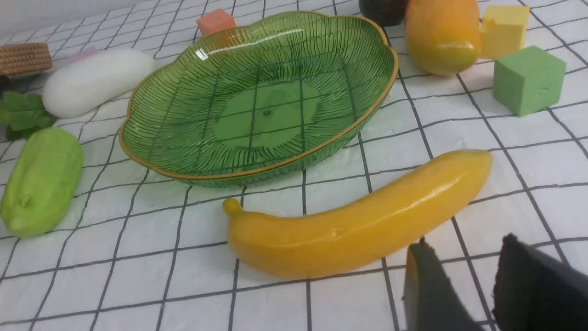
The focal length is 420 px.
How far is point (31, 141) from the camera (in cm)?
36.9
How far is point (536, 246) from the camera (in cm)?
23.5
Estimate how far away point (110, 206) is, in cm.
34.8
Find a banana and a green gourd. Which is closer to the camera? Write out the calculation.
Banana: pixel (319, 245), depth ≈ 23.4 cm
Green gourd: pixel (43, 179), depth ≈ 33.7 cm
Compare the depths: 23.4 < 33.7
Closer: banana
